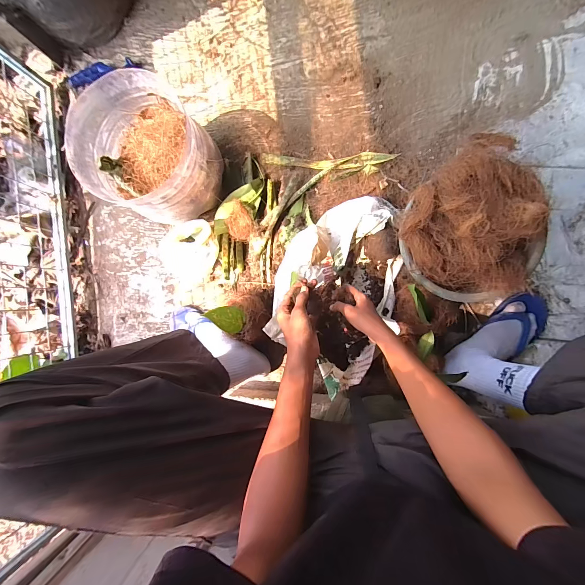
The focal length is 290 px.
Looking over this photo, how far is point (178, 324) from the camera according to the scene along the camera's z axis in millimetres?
751

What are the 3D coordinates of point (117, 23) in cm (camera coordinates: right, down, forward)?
(-46.5, -71.2, 77.4)

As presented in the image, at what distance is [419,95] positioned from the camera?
0.708 metres

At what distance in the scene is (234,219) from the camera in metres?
0.702

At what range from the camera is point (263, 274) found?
29.14 inches

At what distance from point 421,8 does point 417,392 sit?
0.890 meters

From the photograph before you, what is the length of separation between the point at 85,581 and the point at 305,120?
1.141 m

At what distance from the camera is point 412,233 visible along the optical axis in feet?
1.728

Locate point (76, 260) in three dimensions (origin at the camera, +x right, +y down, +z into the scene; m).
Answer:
(-0.592, -0.088, 0.800)

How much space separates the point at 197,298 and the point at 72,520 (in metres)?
0.531

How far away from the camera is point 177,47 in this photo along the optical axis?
2.549 feet

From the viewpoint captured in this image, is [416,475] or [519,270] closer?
[416,475]

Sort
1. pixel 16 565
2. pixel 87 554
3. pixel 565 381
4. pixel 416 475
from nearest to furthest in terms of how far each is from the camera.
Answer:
pixel 416 475 < pixel 565 381 < pixel 16 565 < pixel 87 554

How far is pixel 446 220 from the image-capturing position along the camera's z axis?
507mm

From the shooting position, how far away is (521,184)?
18.53 inches

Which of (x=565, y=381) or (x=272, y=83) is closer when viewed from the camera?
(x=565, y=381)

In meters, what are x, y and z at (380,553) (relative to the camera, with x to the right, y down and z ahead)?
(0.080, 0.238, 0.267)

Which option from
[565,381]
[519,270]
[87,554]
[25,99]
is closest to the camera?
[565,381]

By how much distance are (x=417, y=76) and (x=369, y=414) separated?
30.99 inches

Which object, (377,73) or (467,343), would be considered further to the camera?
(377,73)

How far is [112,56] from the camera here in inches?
30.77

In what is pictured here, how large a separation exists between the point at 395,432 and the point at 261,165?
668mm

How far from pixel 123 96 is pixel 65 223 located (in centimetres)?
38.6
